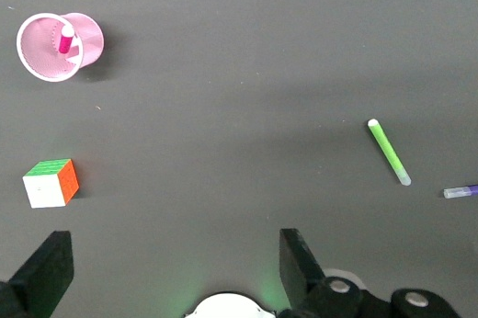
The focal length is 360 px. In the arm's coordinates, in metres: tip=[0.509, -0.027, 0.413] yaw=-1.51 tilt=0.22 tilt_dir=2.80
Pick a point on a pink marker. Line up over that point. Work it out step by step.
Pink marker: at (66, 30)
Spot straight below the gripper: (215, 80)
Offset right in the picture ≈ -0.184 m
Offset up in the picture ≈ 0.087 m
Picture right, in the arm's axes = (cos(yaw), sin(yaw)) = (cos(-1.51), sin(-1.51)) = (0.061, -0.998)
Picture up, in the arm's axes = (-sin(yaw), cos(yaw)) = (0.998, 0.061)
Move = offset right × picture right + offset up × picture up = -0.184 × (0.061, -0.998) + 0.087 × (0.998, 0.061) = (0.076, 0.189) m
Target = tip + move = (0.509, -0.027) + (0.076, 0.189) = (0.585, 0.162) m
Length of the move = √(0.076² + 0.189²) = 0.204 m
Lined up before the move (within 0.02 m)? 0.204 ≥ 0.02, so no
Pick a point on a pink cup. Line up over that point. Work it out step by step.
Pink cup: at (40, 31)
Spot straight below the gripper: (215, 80)
Offset right in the picture ≈ -0.245 m
Offset up in the picture ≈ 0.084 m
Picture right, in the arm's axes = (cos(yaw), sin(yaw)) = (cos(-1.51), sin(-1.51)) = (0.061, -0.998)
Picture up, in the arm's axes = (-sin(yaw), cos(yaw)) = (0.998, 0.061)
Move = offset right × picture right + offset up × picture up = -0.245 × (0.061, -0.998) + 0.084 × (0.998, 0.061) = (0.069, 0.250) m
Target = tip + move = (0.509, -0.027) + (0.069, 0.250) = (0.578, 0.223) m
Length of the move = √(0.069² + 0.250²) = 0.259 m
Lined up before the move (within 0.02 m)? 0.259 ≥ 0.02, so no
